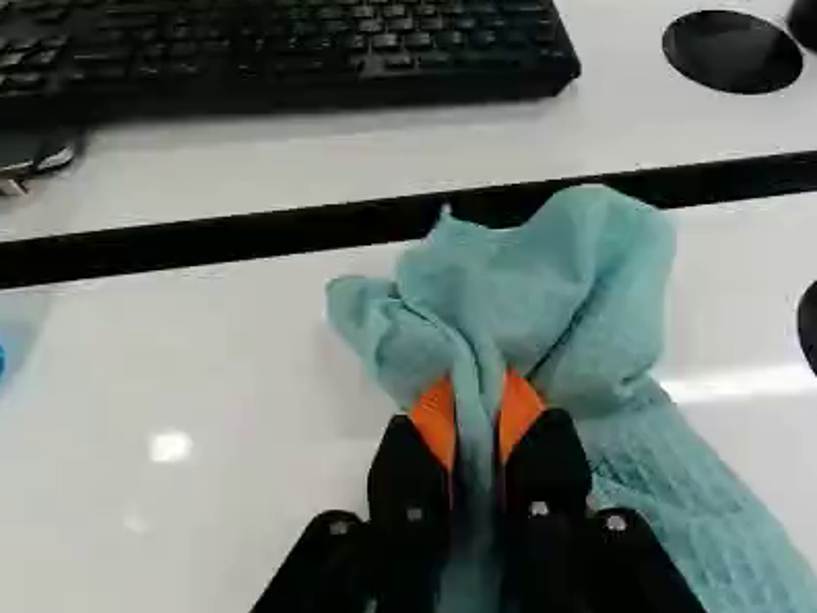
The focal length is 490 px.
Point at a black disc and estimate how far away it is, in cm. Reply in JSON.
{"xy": [731, 52], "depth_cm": 32.3}
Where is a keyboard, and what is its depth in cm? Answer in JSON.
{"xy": [227, 48], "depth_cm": 28.3}
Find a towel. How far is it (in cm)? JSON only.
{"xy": [558, 296], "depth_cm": 19.0}
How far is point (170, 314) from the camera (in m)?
0.235
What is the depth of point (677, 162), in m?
0.279
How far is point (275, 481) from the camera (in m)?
0.196
